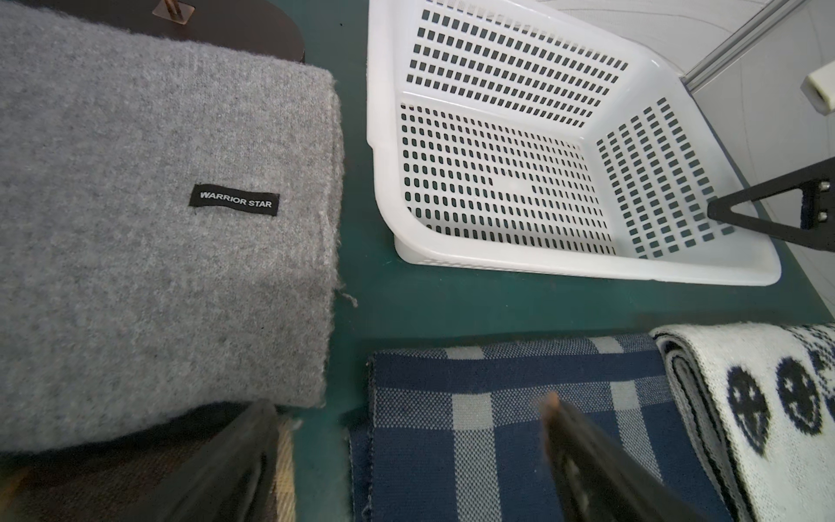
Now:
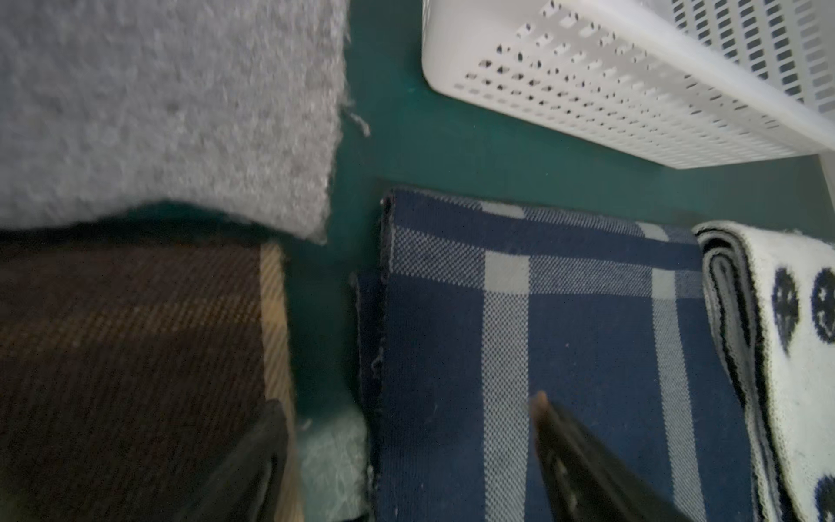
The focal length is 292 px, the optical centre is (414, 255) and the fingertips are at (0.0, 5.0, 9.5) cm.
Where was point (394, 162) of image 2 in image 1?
[377, 322]
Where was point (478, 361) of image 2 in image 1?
[453, 498]
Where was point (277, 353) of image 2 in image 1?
[287, 517]
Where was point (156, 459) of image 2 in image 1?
out of view
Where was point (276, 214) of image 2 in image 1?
[288, 399]
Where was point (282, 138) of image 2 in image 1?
[292, 343]
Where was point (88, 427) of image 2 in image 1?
out of view
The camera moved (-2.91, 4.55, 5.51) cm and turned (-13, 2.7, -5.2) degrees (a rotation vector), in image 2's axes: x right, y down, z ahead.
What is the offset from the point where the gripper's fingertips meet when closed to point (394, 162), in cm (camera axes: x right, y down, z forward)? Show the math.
In image 1: (377, 322)
Lens distortion: small, but non-square pixels can throw off triangulation
Estimated depth ≈ 16.9 cm
Right of the camera ≈ -1.2 cm
Down from the camera ≈ -5.0 cm
Offset = (right, down, depth) - fingertips = (-1.2, -5.0, 16.9) - (0.0, 5.0, 9.5) = (-1.2, -10.0, 7.4) cm
Between the fingers? no
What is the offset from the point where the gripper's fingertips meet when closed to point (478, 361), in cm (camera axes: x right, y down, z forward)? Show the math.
In image 1: (453, 498)
Lens distortion: small
With the camera's turn undone = (453, 498) rotated by (13, -2.7, 5.2) degrees = (418, 403)
Disparity in x = 418 - 478 = -60 px
Pixels from centre = 418 - 414 = 4 px
Depth = (focal length × move right - pixels from centre × move ahead) / disparity = (292 × (-2.91) - 4 × 5.51) / (-60) = (-849.72 - 22.04) / (-60) = -871.76 / (-60) = 14.5 cm
Right of the camera ≈ 3.2 cm
Down from the camera ≈ 5.0 cm
Offset = (right, down, depth) - fingertips = (3.2, 5.0, 14.5) - (0.0, 5.0, 9.5) = (3.2, 0.0, 5.0) cm
Between the fingers? no
